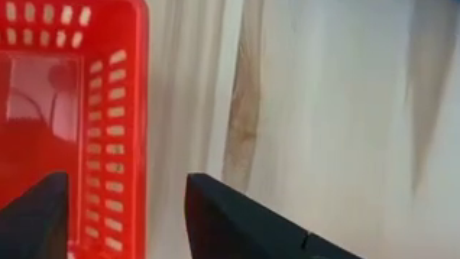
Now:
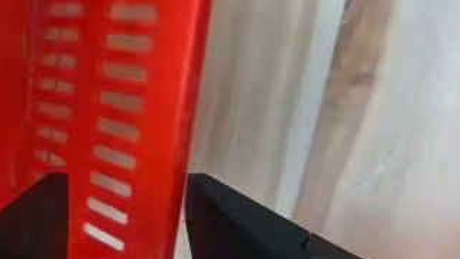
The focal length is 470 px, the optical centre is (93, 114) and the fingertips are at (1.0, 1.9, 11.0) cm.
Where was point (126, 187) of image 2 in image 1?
[120, 205]
